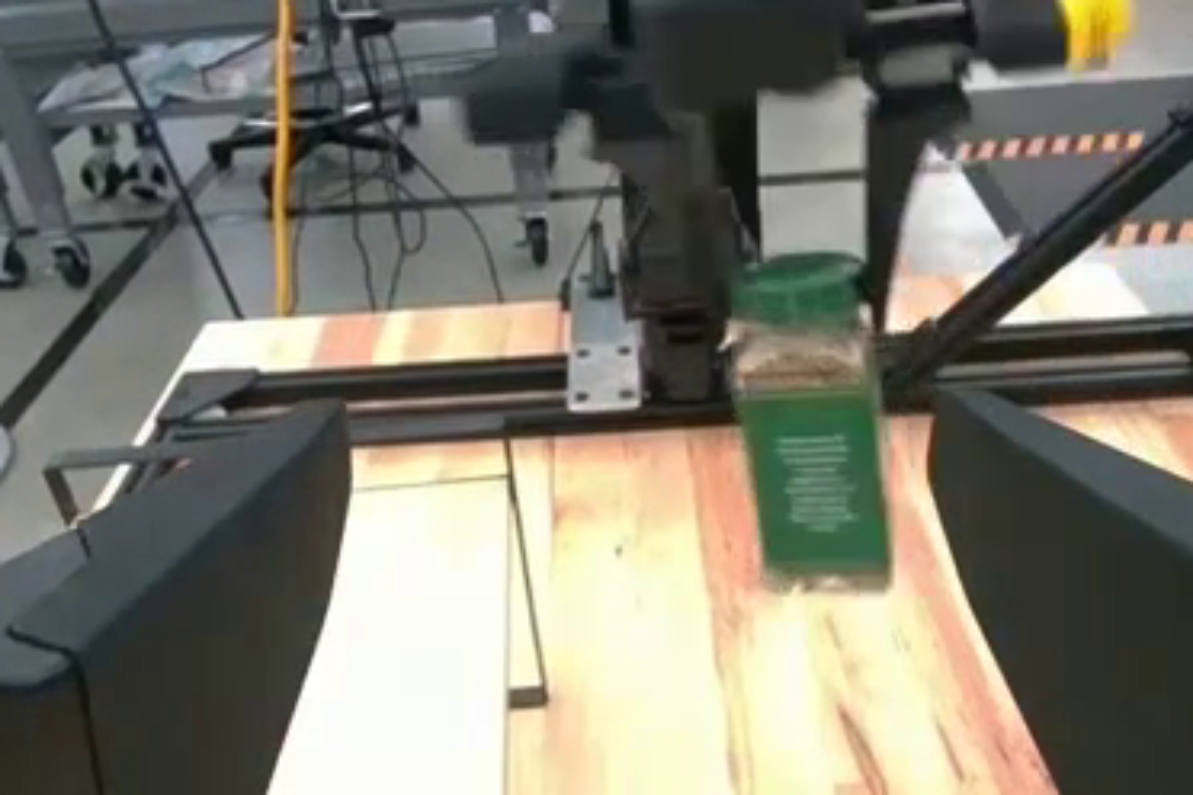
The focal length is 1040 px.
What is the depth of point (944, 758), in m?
0.485
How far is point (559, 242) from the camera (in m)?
2.574
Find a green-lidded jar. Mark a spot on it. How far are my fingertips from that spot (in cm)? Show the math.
Where the fingertips would meet: pixel (656, 443), depth: about 11.0 cm
Green-lidded jar: pixel (803, 363), depth: about 32.5 cm
Forward = object depth - fingertip depth = 32.5 - 11.0 = 21.5 cm
Right of the fingertips: about 6.6 cm
Down from the fingertips: about 1.3 cm
Total distance = sqrt(forward^2 + right^2 + down^2) = sqrt(21.5^2 + 6.6^2 + 1.3^2) = 22.5 cm
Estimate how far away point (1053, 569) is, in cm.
8.4
